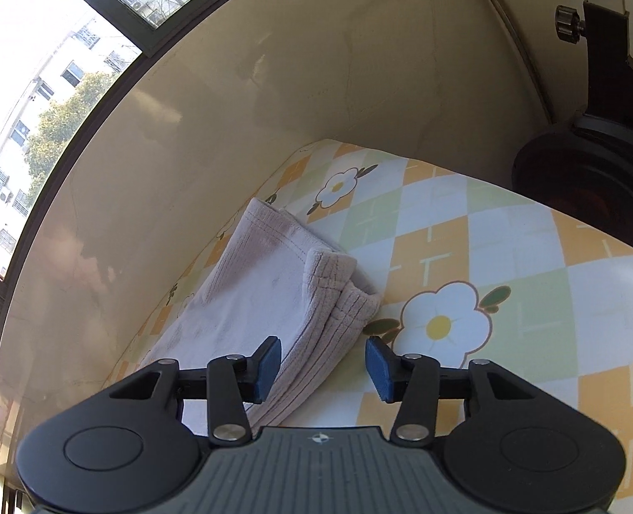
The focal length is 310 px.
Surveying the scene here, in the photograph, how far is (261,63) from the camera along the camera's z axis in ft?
1.314

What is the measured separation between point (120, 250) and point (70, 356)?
28.5cm

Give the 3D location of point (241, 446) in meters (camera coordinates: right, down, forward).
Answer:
(-0.015, 0.037, 0.052)

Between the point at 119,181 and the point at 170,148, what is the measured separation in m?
0.094

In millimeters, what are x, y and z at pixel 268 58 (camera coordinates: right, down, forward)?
(-73, -301, 400)

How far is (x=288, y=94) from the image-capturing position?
0.438 m

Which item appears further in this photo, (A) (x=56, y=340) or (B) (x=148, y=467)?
(A) (x=56, y=340)

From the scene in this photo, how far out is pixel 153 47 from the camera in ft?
1.359

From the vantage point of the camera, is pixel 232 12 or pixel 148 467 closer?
pixel 148 467

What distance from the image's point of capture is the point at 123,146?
1.234ft

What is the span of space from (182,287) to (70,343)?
30.1 cm

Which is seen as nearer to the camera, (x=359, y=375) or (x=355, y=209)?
(x=359, y=375)

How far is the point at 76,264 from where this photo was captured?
41.0 centimetres

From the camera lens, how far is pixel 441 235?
18.1 cm

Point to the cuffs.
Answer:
[343, 291]

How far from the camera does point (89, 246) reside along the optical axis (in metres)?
0.410

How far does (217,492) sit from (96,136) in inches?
19.44

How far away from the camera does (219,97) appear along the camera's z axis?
403 millimetres
